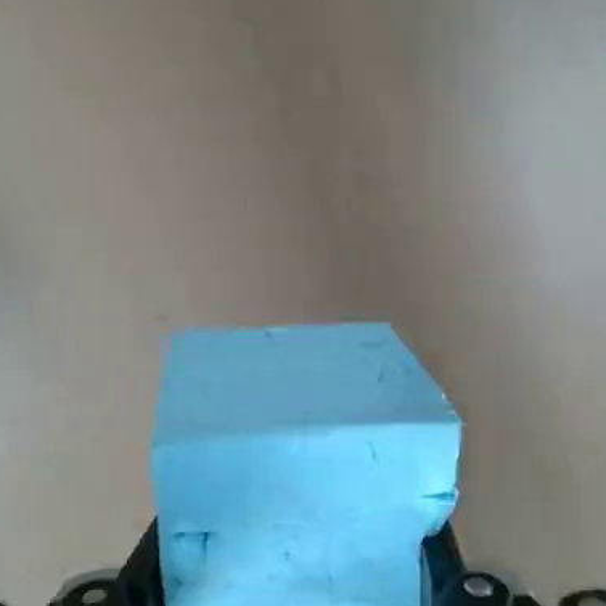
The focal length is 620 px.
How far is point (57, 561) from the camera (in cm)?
41.5
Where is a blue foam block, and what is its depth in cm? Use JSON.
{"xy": [309, 441], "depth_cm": 11.6}
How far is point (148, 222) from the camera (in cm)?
35.2
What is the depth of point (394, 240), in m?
0.384
